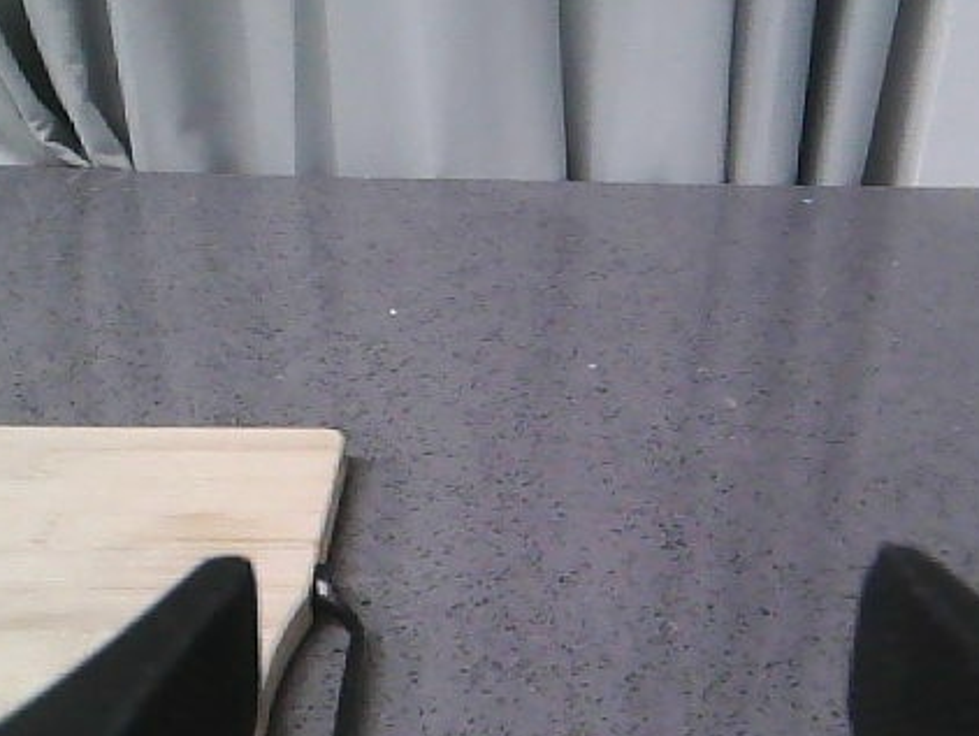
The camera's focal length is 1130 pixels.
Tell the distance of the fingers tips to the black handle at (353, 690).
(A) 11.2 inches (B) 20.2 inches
A
